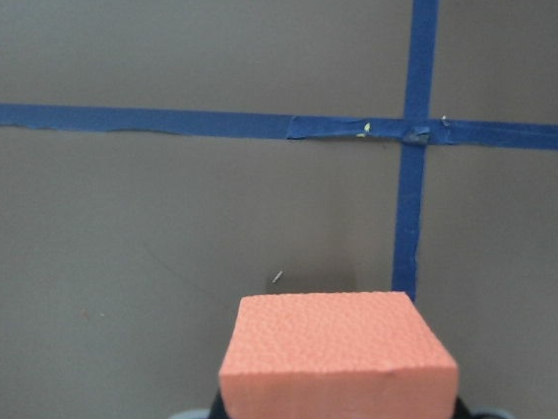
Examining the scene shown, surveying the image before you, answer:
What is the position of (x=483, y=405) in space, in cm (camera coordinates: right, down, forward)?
(8.4, 8.0, 18.2)

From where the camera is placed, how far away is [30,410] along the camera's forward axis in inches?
7.62

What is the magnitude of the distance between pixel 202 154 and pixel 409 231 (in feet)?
0.293

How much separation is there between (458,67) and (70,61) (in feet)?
0.510

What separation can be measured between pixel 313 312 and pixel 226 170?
0.068 metres

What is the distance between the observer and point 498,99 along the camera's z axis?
17.8cm

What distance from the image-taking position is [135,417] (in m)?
0.191

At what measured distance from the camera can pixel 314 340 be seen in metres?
0.138

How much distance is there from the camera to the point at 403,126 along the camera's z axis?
181 millimetres

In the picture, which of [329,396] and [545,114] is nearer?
[329,396]

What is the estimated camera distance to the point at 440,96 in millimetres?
180

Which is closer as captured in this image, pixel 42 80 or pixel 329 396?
pixel 329 396

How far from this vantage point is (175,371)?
0.621ft

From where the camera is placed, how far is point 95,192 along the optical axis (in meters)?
0.190

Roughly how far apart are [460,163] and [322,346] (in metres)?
0.095

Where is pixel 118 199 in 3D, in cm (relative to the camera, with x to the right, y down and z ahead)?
(-6.5, -0.4, 18.9)

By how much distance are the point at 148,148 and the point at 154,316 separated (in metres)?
0.069

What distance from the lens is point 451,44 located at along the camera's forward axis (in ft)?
0.587

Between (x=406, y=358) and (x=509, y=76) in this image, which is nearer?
(x=406, y=358)

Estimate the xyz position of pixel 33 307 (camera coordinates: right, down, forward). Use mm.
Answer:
(-102, 41, 193)
